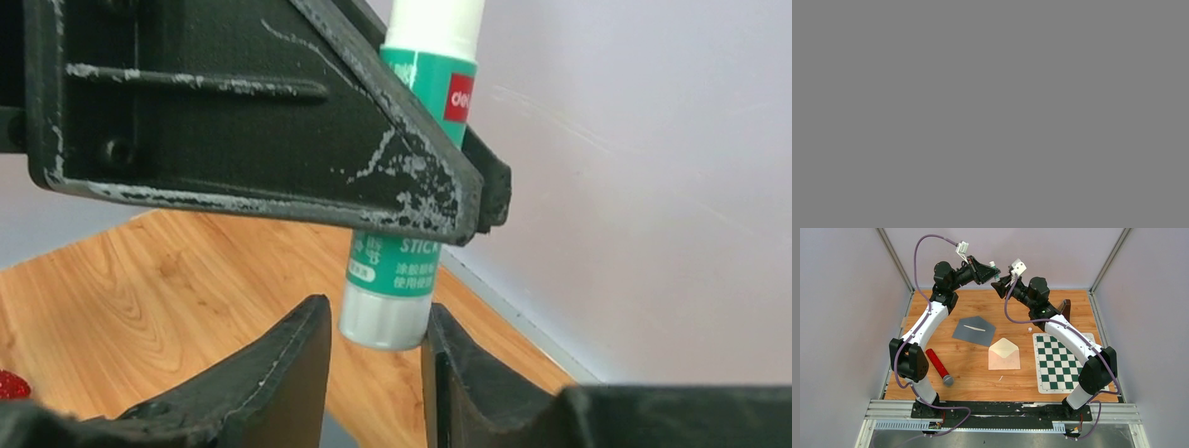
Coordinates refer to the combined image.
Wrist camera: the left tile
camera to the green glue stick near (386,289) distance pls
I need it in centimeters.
It's about 10.7 cm away.
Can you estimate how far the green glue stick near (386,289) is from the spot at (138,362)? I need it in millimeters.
Somewhere around 528 mm.
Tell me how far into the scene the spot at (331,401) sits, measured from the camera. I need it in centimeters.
Somewhere near 53.5 cm.
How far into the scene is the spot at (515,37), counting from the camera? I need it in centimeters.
The spot at (515,37) sits about 52.3 cm away.
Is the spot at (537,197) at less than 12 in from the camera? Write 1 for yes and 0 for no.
0
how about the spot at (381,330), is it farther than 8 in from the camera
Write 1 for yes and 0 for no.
0
